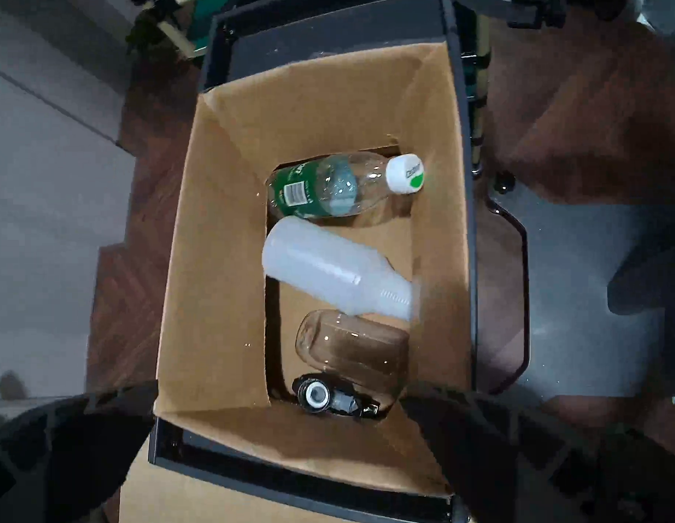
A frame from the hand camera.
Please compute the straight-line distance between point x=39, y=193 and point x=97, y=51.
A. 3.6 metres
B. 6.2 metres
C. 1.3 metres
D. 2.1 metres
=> C. 1.3 metres
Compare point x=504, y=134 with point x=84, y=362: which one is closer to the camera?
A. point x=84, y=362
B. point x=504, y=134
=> B. point x=504, y=134
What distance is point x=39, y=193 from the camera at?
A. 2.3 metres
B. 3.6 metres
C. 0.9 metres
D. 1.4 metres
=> D. 1.4 metres
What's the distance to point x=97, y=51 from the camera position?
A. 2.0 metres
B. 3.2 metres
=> A. 2.0 metres
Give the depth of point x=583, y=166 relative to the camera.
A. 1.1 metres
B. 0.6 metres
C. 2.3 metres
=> A. 1.1 metres
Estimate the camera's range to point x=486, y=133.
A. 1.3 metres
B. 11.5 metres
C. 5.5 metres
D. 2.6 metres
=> A. 1.3 metres
